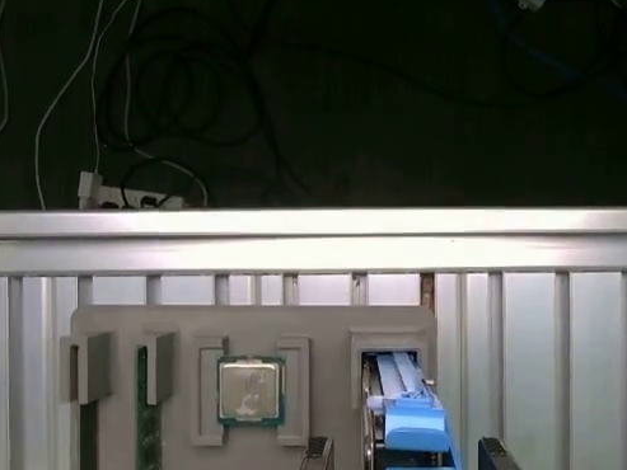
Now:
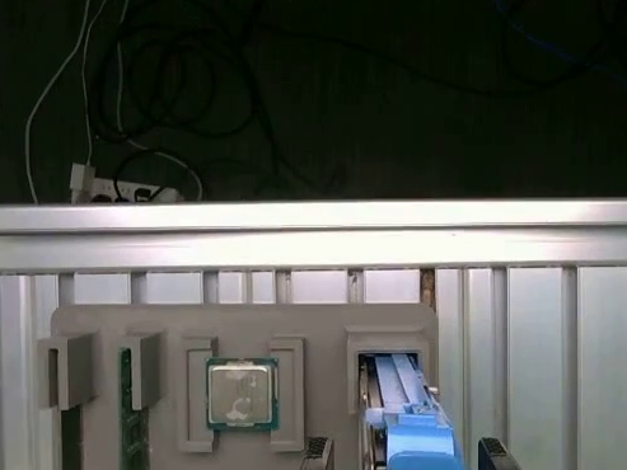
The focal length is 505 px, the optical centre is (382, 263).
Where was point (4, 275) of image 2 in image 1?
[27, 276]
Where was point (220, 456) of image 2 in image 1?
[230, 450]
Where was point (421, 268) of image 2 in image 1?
[421, 273]
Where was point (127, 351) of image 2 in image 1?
[144, 348]
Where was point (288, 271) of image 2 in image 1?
[295, 274]
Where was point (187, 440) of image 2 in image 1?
[199, 434]
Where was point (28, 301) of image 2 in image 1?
[49, 302]
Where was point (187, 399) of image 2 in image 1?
[199, 395]
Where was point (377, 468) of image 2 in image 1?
[376, 445]
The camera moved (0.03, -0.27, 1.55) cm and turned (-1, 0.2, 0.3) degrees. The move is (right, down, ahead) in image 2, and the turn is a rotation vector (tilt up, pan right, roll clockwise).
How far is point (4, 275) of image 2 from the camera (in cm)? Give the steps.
In image 1: (27, 276)
Lens distortion: too large to triangulate
Depth: about 27.3 cm
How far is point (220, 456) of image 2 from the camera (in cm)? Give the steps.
In image 1: (230, 450)
Lens distortion: small
Without the rotation = (230, 450) rotated by (1, -0.2, -0.3) degrees = (230, 441)
Disparity in y = 441 - 456 = -15 px
Pixels from centre = 441 - 263 = 178 px
Depth = (focal length * move down - pixels from centre * move ahead) / disparity = (505 * (-0.27) - 178 * 1.55) / (-15) = (-136.35 - 275.9) / (-15) = -412.25 / (-15) = 27.5 cm
